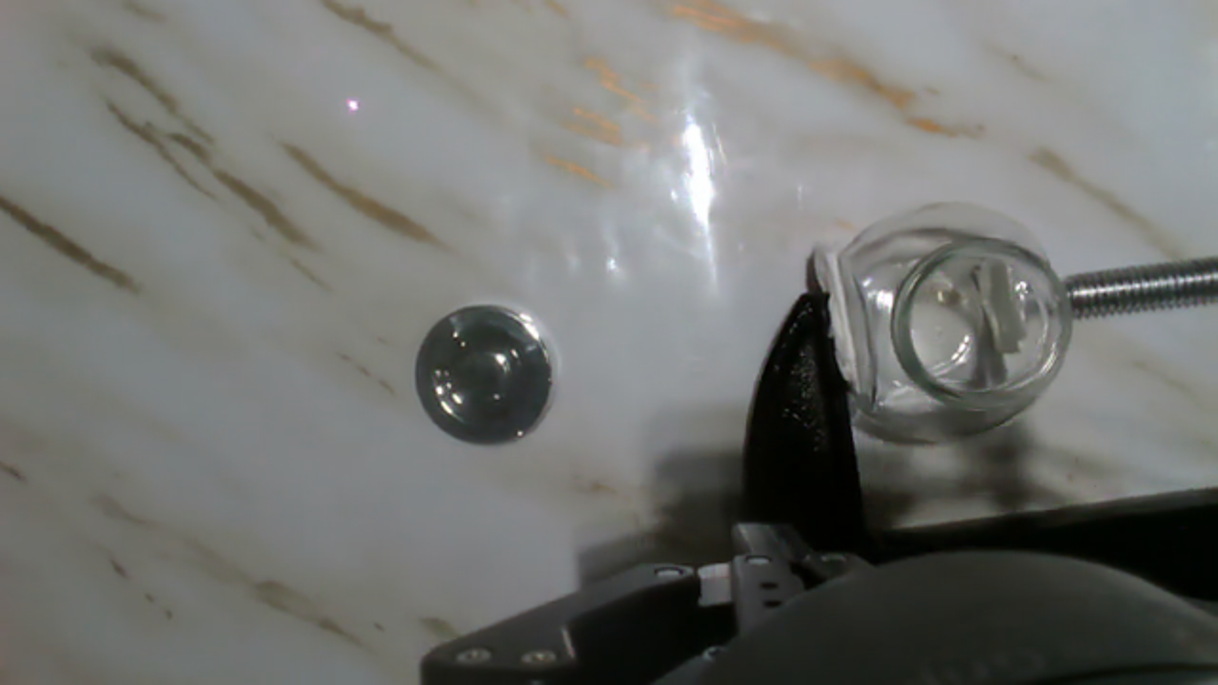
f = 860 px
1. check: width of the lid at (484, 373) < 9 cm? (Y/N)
Y.
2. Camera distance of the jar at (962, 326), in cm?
32.9 cm.
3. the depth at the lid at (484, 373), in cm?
34.1 cm.
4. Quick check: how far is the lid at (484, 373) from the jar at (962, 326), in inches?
7.3 in.
